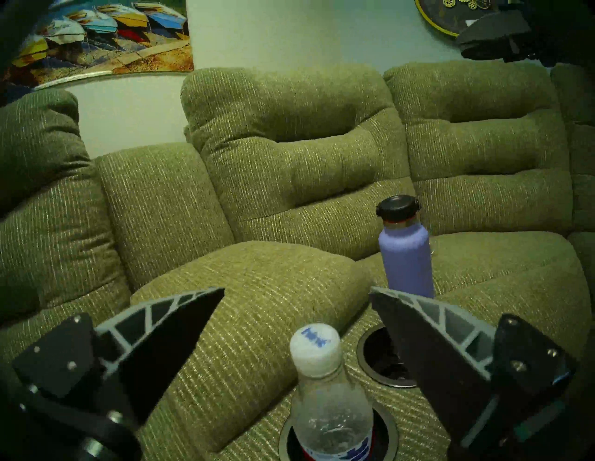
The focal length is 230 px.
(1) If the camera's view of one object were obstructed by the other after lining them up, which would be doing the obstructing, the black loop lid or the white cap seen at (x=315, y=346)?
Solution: the white cap
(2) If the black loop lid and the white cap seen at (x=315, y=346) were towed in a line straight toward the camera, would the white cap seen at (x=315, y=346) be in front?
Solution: yes
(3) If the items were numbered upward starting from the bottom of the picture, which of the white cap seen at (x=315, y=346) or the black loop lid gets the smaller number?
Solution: the white cap
